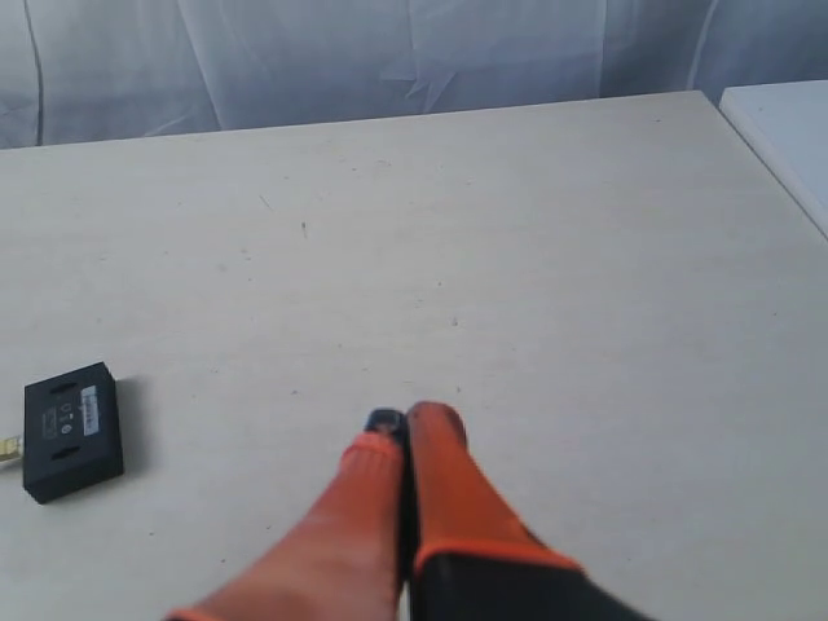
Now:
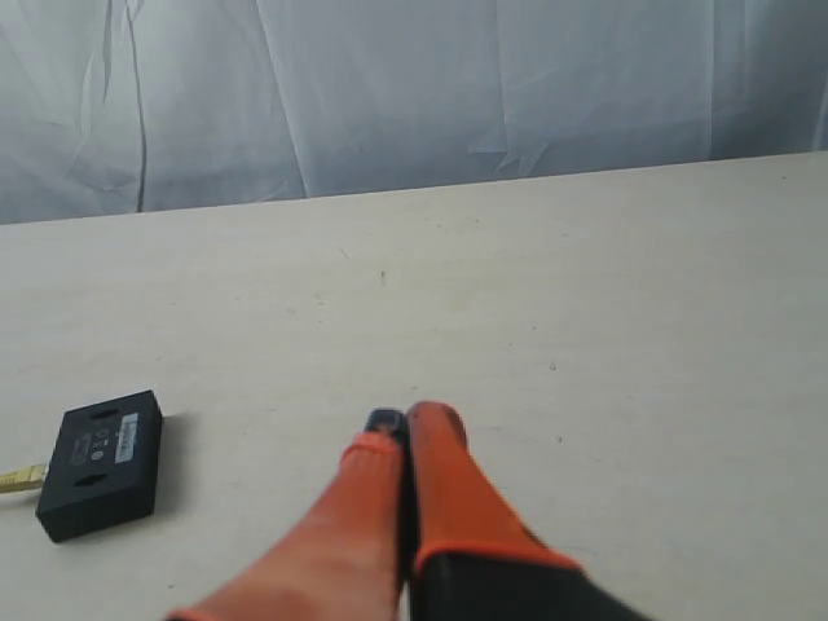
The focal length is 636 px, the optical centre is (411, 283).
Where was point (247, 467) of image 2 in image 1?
[200, 426]
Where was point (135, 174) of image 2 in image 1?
[32, 97]
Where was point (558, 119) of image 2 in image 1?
[464, 50]
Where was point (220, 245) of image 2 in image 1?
[138, 189]
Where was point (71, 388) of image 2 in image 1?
[20, 355]
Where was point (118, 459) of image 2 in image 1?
[86, 432]
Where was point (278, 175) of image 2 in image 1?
[187, 99]
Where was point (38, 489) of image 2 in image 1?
[15, 459]
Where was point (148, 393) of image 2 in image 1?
[100, 365]
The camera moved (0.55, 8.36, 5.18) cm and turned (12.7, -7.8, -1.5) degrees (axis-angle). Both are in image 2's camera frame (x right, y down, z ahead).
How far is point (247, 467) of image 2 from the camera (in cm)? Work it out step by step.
Match in image 1: (200, 426)
Lens distortion: small
Corrected for the turn = (200, 426) rotated by (-12.7, 7.8, 1.5) degrees = (275, 571)
Disparity in y = 571 - 467 = 104 px
Pixels from centre = 571 - 283 = 288 px
Depth = (focal length * move down - pixels from centre * move ahead) / disparity = (636 * 8.36 - 288 * 5.18) / 104 = (5316.96 - 1491.84) / 104 = 3825.12 / 104 = 36.8 cm
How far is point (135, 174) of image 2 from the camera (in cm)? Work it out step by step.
Match in image 1: (32, 97)
Lens distortion: small
Corrected for the turn = (32, 97) rotated by (-12.7, 7.8, 1.5) degrees = (156, 243)
Disparity in y = 243 - 174 = 69 px
Pixels from centre = 243 - 283 = -40 px
Depth = (focal length * move down - pixels from centre * move ahead) / disparity = (636 * 8.36 - (-40) * 5.18) / 69 = (5316.96 - (-207.2)) / 69 = 5524.16 / 69 = 80.1 cm
